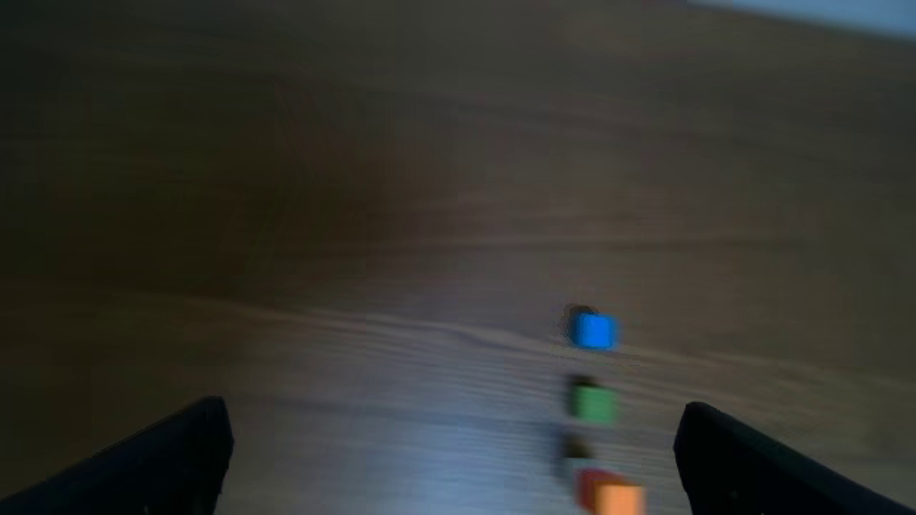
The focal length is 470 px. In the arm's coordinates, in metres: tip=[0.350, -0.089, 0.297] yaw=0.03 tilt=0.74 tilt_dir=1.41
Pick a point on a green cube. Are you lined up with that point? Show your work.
Green cube: pixel (593, 398)
Spot straight below the gripper: (408, 391)
Gap right in the picture ≈ 0.150 m
Gap up in the picture ≈ -0.002 m
Picture right, in the arm's axes = (cos(yaw), sin(yaw)) = (cos(0.03), sin(0.03)) = (1.000, 0.030)
Picture up, in the arm's axes = (-sin(yaw), cos(yaw)) = (-0.030, 1.000)
Move = gap right * picture right + gap up * picture up = 0.150 * (1.000, 0.030) + (-0.002) * (-0.030, 1.000) = (0.150, 0.002) m
Goal = tip + move = (0.350, -0.089) + (0.150, 0.002) = (0.500, -0.087) m
Length of the move = sqrt(0.150^2 + 0.002^2) = 0.150 m
Lined up (within 0.02 m)? 0.150 >= 0.02, so no
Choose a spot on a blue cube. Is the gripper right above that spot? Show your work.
Blue cube: pixel (596, 326)
Spot straight below the gripper: (408, 391)
Gap right in the picture ≈ 0.156 m
Gap up in the picture ≈ 0.057 m
Picture right, in the arm's axes = (cos(yaw), sin(yaw)) = (cos(0.03), sin(0.03)) = (1.000, 0.030)
Picture up, in the arm's axes = (-sin(yaw), cos(yaw)) = (-0.030, 1.000)
Move = gap right * picture right + gap up * picture up = 0.156 * (1.000, 0.030) + 0.057 * (-0.030, 1.000) = (0.154, 0.062) m
Goal = tip + move = (0.350, -0.089) + (0.154, 0.062) = (0.504, -0.027) m
Length of the move = sqrt(0.154^2 + 0.062^2) = 0.166 m
Lined up (within 0.02 m)? 0.166 >= 0.02, so no
